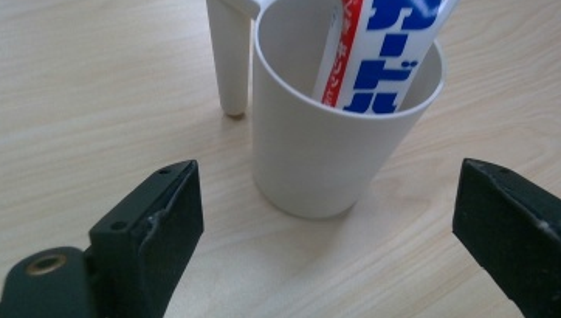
What is the distance between the camera and the surface at x=197, y=270 in cm? Tell me briefly. Answer: It's 17.2 cm away.
For my depth test, please say which of the surface at x=378, y=205 and the surface at x=498, y=241 is the farther object. Tell me briefly. Answer: the surface at x=378, y=205
So how far away from us is the surface at x=166, y=213 in this picture in cm? Tell me briefly. Answer: Its depth is about 7.6 cm.
Figure out whether the surface at x=259, y=16 or the surface at x=55, y=22 is nearer the camera. Tell me briefly. Answer: The surface at x=259, y=16, it seems.
